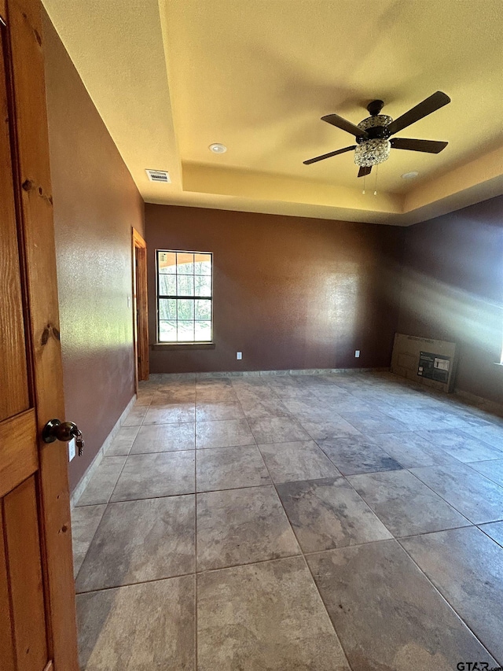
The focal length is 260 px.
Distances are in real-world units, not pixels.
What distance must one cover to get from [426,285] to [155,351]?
471 centimetres

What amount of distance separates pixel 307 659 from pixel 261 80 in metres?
3.35

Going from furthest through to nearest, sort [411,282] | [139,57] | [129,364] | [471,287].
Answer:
[411,282], [471,287], [129,364], [139,57]

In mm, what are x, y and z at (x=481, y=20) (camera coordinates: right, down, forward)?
(1401, -1916, 1608)

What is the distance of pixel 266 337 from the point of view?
462 cm

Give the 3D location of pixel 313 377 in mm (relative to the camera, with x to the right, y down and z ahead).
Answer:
(1096, 754, 4688)

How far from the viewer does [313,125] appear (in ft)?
8.42

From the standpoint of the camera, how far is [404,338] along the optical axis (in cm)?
491

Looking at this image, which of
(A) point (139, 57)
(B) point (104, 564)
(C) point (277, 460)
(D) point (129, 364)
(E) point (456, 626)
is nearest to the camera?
(E) point (456, 626)

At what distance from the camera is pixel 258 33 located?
170cm

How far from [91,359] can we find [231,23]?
2393mm

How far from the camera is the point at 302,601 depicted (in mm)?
1159

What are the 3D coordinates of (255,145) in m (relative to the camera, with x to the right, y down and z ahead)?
(0.04, -2.10, 2.92)

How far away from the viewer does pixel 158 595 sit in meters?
1.17

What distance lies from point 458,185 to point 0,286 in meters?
4.53

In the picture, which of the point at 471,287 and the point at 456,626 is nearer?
the point at 456,626

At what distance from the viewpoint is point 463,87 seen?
2102 millimetres

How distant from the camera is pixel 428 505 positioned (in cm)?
174

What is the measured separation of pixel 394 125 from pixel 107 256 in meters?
2.62

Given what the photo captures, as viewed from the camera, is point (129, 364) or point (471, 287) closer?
point (129, 364)

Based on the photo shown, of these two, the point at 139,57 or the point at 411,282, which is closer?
the point at 139,57

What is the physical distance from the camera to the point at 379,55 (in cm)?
183

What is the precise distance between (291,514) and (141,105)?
119 inches
